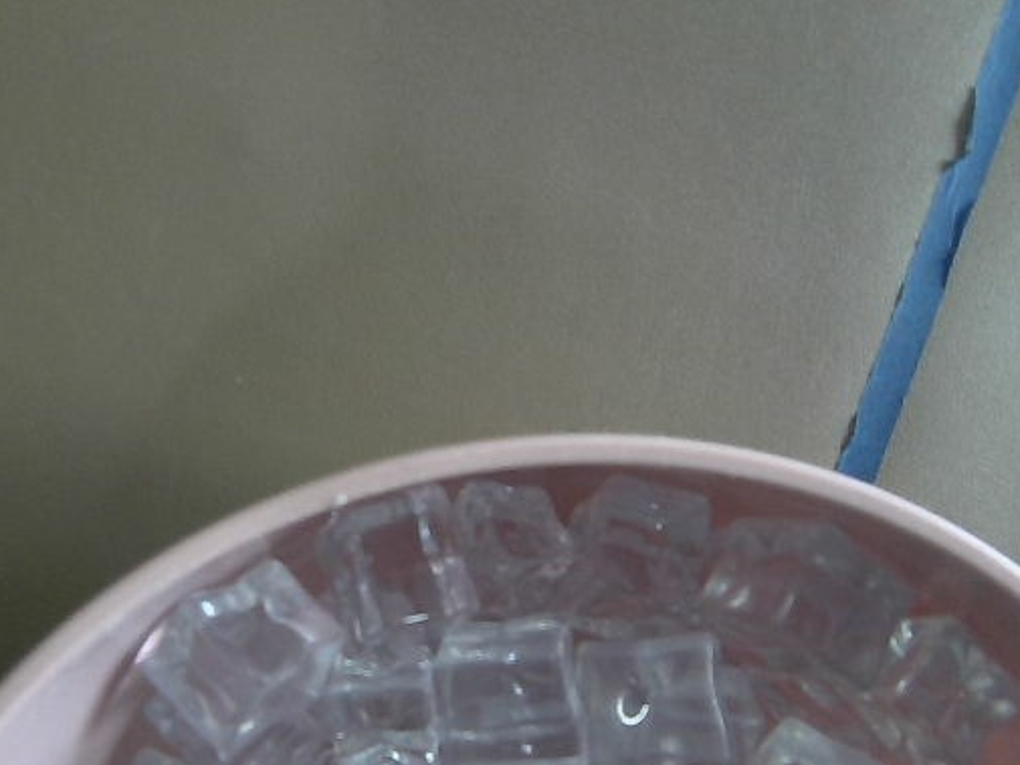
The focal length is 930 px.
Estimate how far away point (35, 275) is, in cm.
20.5
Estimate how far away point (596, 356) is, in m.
0.215
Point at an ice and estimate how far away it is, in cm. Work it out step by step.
Position in the image: (241, 654)
Edge pixels: (178, 711), (307, 595)
Size in pixels = √((307 − 178)² + (711 − 595)²) = 173 px
True size ≈ 2.9 cm
Depth = focal length × true size / size in pixels = 930 × 2.9 / 173 = 15.6 cm
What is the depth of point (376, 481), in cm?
11.4
